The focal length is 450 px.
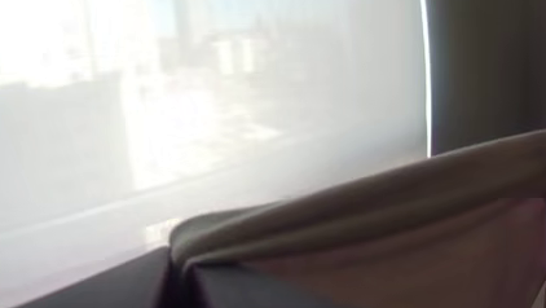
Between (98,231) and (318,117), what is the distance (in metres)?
0.55

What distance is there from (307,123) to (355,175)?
0.728 feet

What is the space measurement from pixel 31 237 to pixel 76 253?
9.1 centimetres

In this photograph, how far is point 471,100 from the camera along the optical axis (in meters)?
1.31

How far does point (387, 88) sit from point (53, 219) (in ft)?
2.86

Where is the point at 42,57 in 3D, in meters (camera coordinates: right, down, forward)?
(-0.379, -0.162, 0.657)

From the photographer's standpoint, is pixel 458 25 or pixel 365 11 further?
pixel 458 25

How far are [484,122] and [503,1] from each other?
1.245 feet

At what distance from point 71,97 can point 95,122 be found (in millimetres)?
61

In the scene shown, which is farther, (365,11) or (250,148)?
(365,11)

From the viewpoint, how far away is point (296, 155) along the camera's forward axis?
3.322 ft

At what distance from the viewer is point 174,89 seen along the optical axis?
2.663 feet

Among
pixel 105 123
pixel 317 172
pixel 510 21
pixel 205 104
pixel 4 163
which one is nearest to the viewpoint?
pixel 4 163

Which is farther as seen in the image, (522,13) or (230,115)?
(522,13)

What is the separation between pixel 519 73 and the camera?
1.26 metres

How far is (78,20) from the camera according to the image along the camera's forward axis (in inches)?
26.84

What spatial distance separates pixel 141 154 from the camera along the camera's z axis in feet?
2.61

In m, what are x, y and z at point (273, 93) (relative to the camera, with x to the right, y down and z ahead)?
(0.003, -0.127, 0.946)

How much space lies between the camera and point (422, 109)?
1.27 m

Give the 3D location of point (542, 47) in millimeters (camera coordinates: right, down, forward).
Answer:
(877, -319, 1205)

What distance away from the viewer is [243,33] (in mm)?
879

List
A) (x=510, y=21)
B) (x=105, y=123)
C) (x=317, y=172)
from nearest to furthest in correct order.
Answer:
(x=105, y=123), (x=317, y=172), (x=510, y=21)

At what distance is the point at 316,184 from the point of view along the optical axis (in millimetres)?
1062
